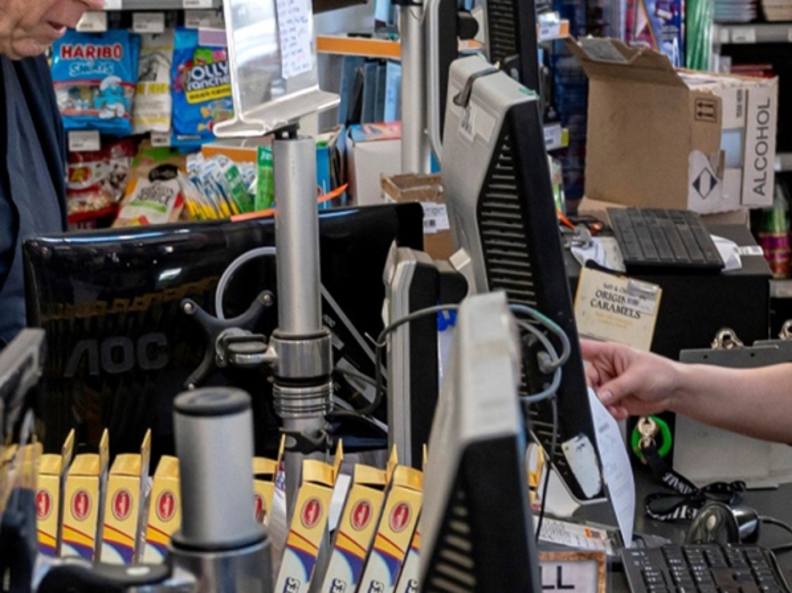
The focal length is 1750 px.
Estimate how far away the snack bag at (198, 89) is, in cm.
479.7
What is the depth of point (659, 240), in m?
3.141
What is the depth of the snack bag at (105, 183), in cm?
509.0
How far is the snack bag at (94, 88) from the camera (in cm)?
485.9
